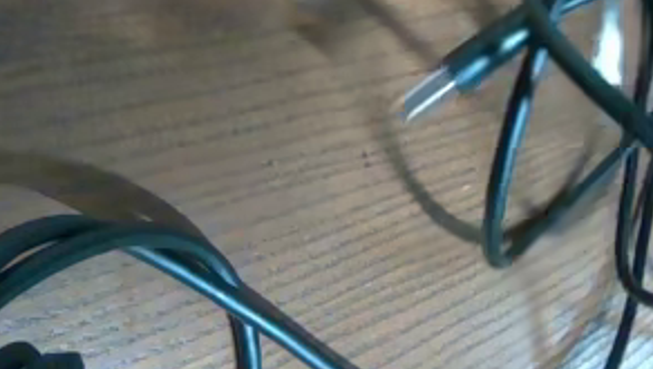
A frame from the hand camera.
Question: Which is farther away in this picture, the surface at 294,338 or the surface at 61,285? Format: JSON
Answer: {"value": "surface at 294,338"}

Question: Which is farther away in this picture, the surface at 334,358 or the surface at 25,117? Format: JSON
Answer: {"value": "surface at 334,358"}

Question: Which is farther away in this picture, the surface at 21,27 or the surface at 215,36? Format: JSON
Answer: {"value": "surface at 215,36"}

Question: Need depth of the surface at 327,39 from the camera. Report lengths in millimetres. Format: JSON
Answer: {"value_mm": 183}

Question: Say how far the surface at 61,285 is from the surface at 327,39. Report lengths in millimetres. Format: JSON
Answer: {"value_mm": 84}

